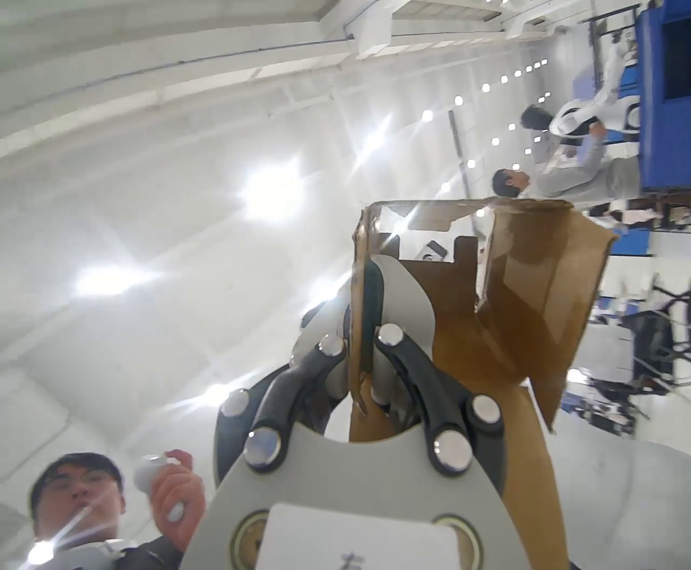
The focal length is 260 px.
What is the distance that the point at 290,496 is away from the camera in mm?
50

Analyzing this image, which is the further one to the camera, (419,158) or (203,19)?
(419,158)

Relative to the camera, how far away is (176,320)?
3241 mm

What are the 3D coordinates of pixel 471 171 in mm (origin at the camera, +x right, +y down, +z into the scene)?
(2522, -2247, 5959)

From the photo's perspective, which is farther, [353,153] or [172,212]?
[353,153]

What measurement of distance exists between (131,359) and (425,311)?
4.261 metres

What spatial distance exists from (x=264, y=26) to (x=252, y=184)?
2172mm

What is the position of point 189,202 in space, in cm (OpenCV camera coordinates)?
(-223.7, -87.4, 323.1)

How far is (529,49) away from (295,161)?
6.888 meters

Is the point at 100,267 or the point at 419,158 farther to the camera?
the point at 419,158

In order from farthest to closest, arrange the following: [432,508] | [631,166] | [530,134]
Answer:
1. [530,134]
2. [631,166]
3. [432,508]

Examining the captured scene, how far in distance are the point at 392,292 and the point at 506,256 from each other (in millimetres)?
87

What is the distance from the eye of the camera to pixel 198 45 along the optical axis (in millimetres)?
2927

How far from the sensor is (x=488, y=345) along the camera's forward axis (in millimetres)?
154

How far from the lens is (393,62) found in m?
4.776

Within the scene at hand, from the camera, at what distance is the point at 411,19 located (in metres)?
4.665

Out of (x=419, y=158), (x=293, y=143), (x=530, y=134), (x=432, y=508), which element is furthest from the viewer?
(x=530, y=134)

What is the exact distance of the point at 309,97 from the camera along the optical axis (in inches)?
158.31

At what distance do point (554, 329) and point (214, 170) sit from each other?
4.085m

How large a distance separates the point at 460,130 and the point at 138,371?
723.6cm

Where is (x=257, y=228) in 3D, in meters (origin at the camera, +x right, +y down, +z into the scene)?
(-1.490, -0.606, 3.729)

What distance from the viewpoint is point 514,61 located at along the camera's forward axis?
20.859ft

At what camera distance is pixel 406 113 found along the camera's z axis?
499.4 cm
